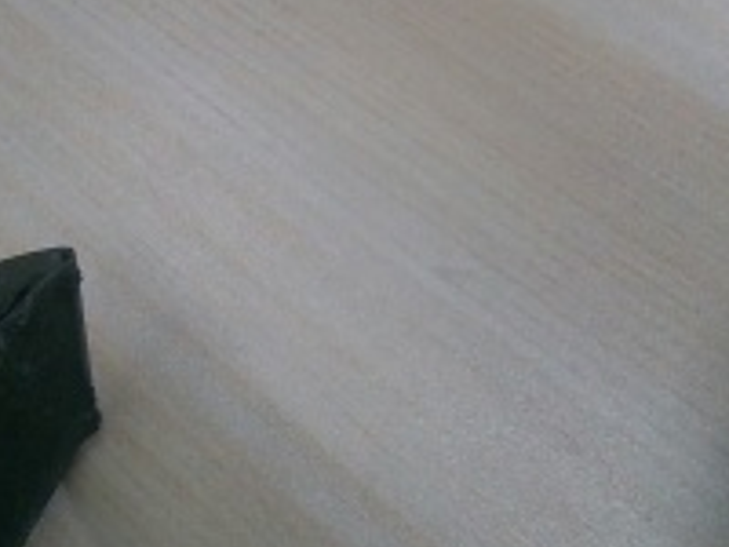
(1) What's the distance from my viewpoint to the point at (348, 246)? In mm, please. Digits only.
Solution: 109
(2) Say how far the point at (253, 100) is from the point at (227, 454). In mm, please. Digits only.
Solution: 53
(3) Please compare the point at (227, 454) and the point at (151, 30) and say which is nearer to the camera.
Solution: point at (227, 454)
(4) closer one? the point at (253, 100) / the point at (318, 439)
Solution: point at (318, 439)
(5) What's the distance to the point at (472, 71) from the camera position? In mm, please. Digits only.
Solution: 121
(6) Depth estimate for the point at (340, 406), please. In mm, please. Digits only.
Solution: 100
(7) The point at (151, 30) is how far from the point at (348, 246)? In mm, please. Digits only.
Solution: 50
(8) Kindly provide the distance between the point at (340, 406) and the point at (318, 439). In mm, please. Digits only.
Solution: 5
